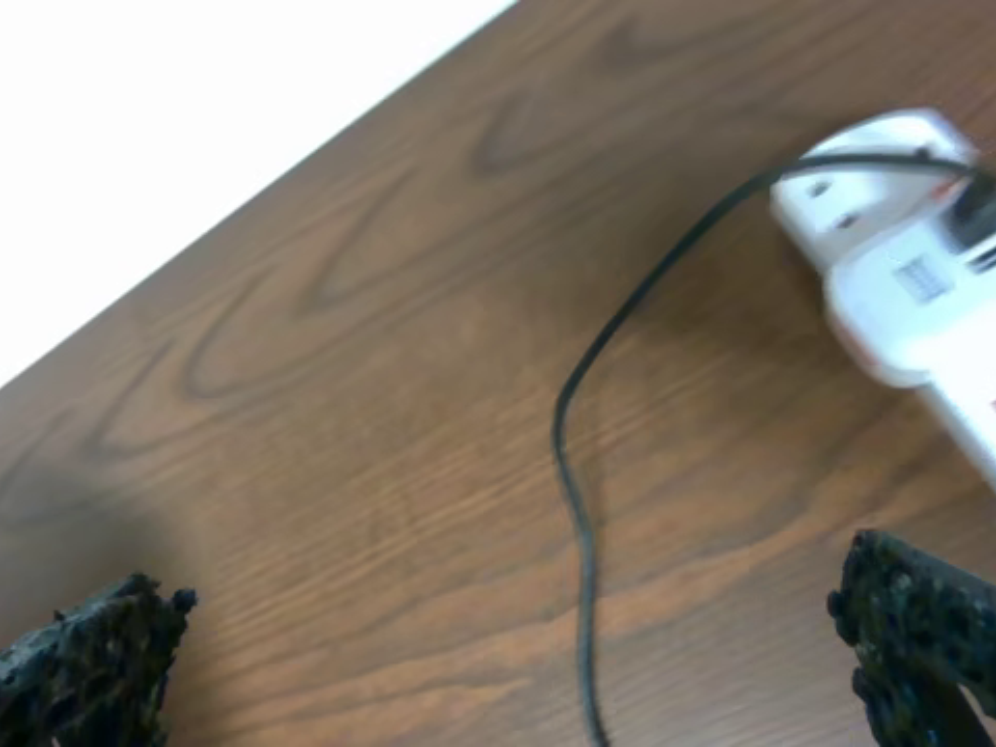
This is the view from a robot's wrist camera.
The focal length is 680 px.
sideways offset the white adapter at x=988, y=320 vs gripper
right: 164 millimeters

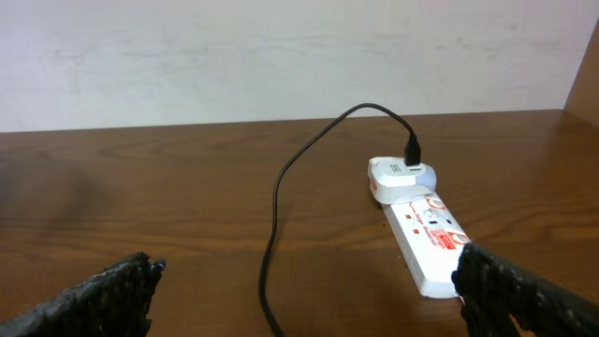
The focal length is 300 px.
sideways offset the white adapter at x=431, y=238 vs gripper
right: 131 millimeters

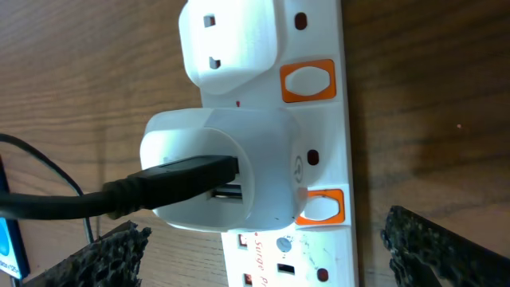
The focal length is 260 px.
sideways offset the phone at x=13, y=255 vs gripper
left: 293 millimeters

